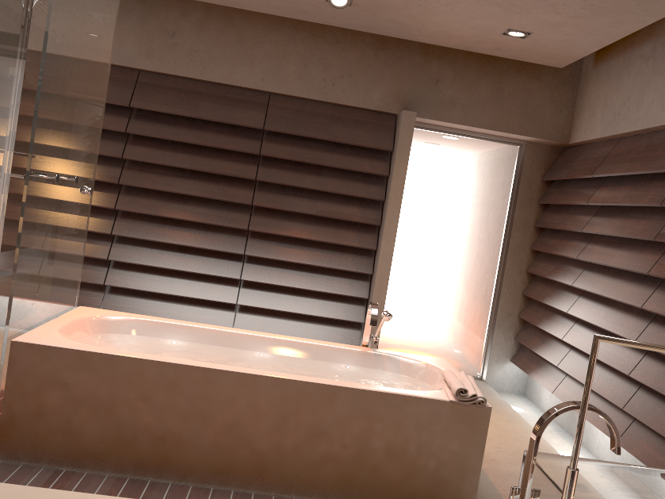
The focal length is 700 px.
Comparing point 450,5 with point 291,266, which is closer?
point 450,5

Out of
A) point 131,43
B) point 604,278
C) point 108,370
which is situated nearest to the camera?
point 108,370

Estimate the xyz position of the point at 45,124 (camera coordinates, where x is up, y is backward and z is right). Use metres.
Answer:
(0.51, -2.91, -1.17)

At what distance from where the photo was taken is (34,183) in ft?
9.49

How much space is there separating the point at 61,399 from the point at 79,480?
0.33 meters

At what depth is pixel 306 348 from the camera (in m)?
3.74

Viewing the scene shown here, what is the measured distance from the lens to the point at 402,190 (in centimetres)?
514

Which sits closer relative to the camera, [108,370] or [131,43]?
[108,370]

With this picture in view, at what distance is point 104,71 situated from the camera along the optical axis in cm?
358

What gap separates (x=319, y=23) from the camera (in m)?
5.27

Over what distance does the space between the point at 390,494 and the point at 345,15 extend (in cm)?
312

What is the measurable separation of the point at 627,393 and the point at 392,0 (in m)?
2.64

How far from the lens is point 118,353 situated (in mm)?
2910

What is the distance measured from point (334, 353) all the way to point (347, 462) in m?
0.85

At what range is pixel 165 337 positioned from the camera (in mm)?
3684

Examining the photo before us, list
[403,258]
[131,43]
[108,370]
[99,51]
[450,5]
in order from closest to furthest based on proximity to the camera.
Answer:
[108,370], [99,51], [450,5], [131,43], [403,258]

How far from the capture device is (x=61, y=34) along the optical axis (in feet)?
9.60

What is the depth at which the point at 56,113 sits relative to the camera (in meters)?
3.01

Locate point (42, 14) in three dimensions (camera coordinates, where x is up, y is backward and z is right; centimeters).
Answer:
(120, -363, -148)

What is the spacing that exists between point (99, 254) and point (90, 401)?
2.53 m

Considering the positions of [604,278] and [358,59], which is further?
[358,59]

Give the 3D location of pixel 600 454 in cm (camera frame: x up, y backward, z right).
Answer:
(-129, -435, 168)

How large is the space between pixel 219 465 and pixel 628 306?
8.42 feet
